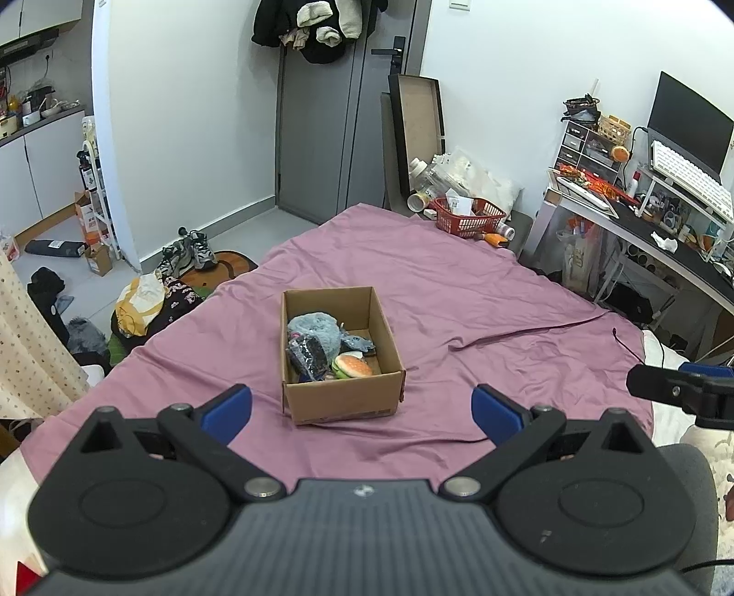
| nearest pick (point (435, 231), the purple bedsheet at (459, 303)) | the purple bedsheet at (459, 303) |
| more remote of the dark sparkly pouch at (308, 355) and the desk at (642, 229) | the desk |
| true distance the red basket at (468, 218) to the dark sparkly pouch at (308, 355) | 66.3cm |
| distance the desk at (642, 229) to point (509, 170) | 61.1cm |
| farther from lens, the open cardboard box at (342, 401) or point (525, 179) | point (525, 179) |
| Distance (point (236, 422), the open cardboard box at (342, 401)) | 32.3cm |
